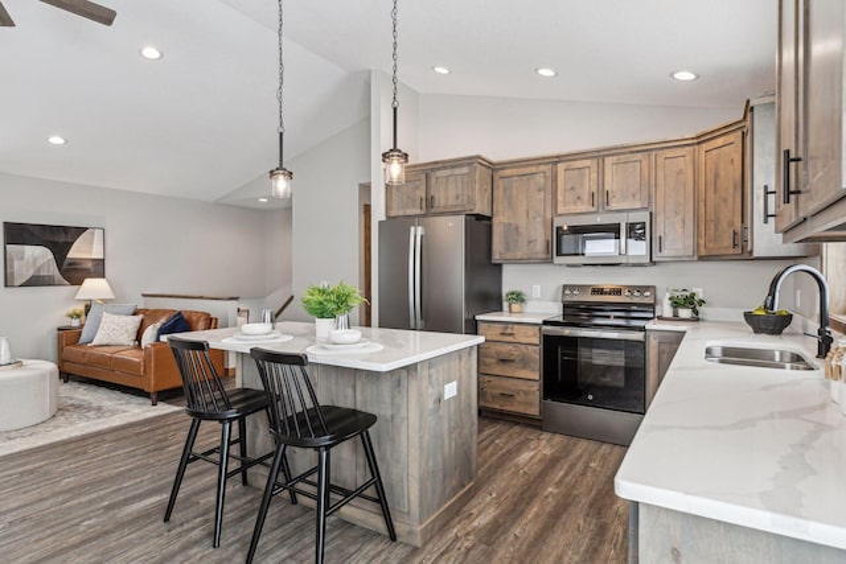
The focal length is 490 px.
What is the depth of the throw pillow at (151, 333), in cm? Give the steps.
Edge pixels: (160, 322), (141, 346)
Real span ≈ 33.0 cm
Span in the image = √((160 - 141)² + (346 - 322)²) = 31 px
Distance = focal length × real span / span in the image = 490 × 33.0 / 31 = 521.6 cm
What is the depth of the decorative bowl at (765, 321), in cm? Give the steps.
Edge pixels: (744, 318), (792, 318)
Real span ≈ 27.5 cm
Span in the image = 792 - 744 = 48 px
Distance = focal length × real span / span in the image = 490 × 27.5 / 48 = 280.7 cm
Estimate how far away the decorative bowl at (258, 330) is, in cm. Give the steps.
Edge pixels: (240, 329), (273, 329)
Real span ≈ 18.0 cm
Span in the image = 273 - 240 = 33 px
Distance = focal length × real span / span in the image = 490 × 18.0 / 33 = 267.3 cm
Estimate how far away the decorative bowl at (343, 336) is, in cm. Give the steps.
Edge pixels: (328, 337), (361, 336)
Real span ≈ 15.8 cm
Span in the image = √((361 - 328)² + (337 - 336)²) = 33 px
Distance = focal length × real span / span in the image = 490 × 15.8 / 33 = 234.6 cm
